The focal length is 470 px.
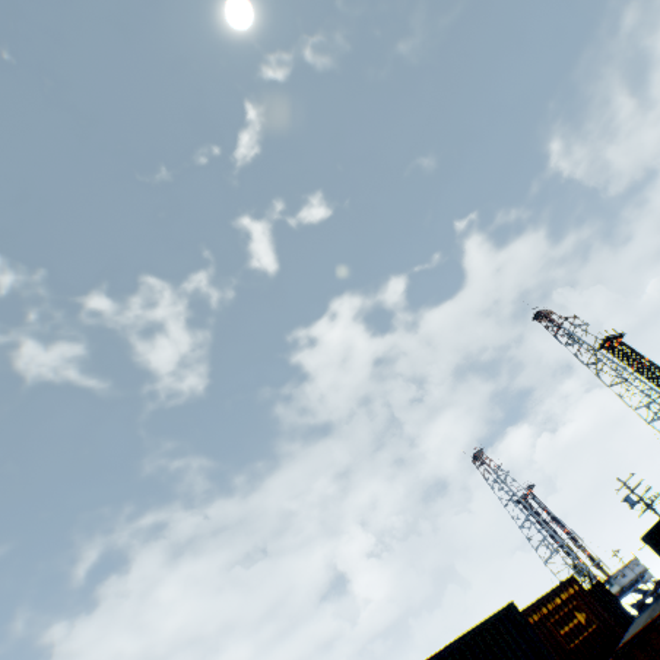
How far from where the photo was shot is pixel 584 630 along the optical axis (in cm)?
1626

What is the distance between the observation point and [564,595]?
17307 mm

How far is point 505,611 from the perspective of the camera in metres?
13.7

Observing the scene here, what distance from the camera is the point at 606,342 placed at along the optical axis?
2156 inches

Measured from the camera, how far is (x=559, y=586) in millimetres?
17554

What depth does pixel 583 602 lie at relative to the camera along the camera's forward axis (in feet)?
56.3

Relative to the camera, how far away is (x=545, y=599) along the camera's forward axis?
1700cm
